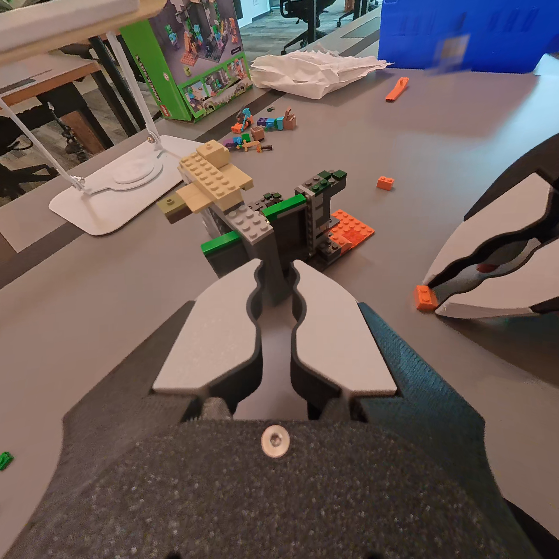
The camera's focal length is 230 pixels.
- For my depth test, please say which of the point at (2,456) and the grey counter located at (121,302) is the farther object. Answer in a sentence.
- That would be the grey counter located at (121,302).
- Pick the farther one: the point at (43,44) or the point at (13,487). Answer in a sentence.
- I think the point at (43,44).
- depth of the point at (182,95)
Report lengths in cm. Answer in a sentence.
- The camera is 42.1 cm from the point at (182,95).
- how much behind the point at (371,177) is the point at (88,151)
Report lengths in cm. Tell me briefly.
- About 183.4 cm.
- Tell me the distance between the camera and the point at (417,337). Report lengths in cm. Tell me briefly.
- Somewhere near 17.5 cm.
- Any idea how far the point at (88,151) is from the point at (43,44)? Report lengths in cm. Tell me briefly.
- Around 258.3 cm.
